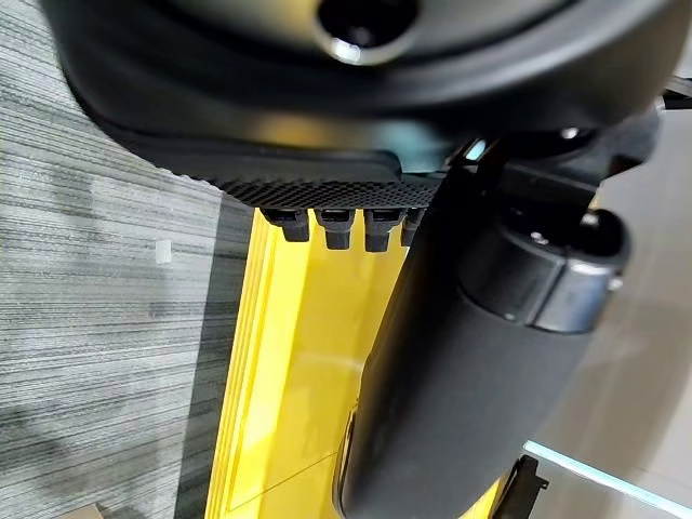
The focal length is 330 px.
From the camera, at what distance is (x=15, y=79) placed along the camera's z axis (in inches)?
15.50

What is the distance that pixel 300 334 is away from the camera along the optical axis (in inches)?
23.70

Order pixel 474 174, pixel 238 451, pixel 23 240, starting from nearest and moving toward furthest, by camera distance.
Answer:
pixel 474 174
pixel 23 240
pixel 238 451

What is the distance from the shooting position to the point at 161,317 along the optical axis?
0.592 m

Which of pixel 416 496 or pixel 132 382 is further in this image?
pixel 132 382

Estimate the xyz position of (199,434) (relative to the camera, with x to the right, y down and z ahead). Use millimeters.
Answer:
(-346, 341, 690)

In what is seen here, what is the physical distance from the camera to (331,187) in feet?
0.304

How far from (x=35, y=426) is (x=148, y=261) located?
29.0 centimetres

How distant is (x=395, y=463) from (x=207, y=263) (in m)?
0.650

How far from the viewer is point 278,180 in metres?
0.068

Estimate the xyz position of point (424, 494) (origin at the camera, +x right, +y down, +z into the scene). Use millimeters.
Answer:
(14, 49, 72)

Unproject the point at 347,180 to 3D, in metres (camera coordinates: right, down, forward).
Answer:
(-0.003, -0.020, 0.069)

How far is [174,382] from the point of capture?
0.630m

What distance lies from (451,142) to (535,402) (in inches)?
1.91

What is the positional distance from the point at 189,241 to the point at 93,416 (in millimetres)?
329

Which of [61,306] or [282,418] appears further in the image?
[282,418]

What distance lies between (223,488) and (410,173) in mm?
658

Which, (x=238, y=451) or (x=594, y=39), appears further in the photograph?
(x=238, y=451)

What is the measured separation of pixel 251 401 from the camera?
0.545 meters

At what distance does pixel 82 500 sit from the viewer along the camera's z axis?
1.775 feet

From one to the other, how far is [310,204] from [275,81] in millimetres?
66

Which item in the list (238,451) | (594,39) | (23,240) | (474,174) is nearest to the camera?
(594,39)

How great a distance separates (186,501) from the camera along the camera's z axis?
2.285 feet
